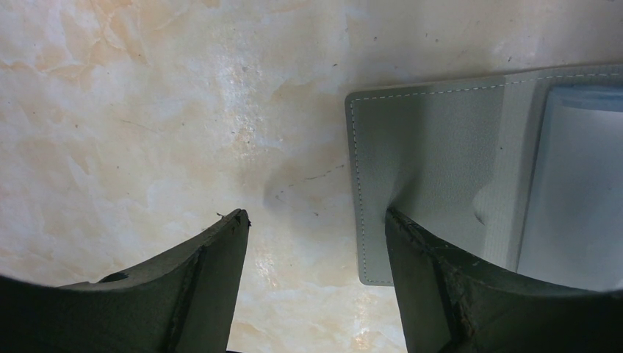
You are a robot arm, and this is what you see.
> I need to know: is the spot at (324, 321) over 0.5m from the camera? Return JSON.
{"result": false}
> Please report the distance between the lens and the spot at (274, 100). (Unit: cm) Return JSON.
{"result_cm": 14.0}
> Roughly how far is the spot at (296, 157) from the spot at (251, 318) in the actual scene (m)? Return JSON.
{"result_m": 0.118}
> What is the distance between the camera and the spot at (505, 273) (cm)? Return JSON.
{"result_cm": 7.8}
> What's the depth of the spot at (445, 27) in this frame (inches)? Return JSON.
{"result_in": 4.6}
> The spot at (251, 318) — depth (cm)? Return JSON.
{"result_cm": 20.3}
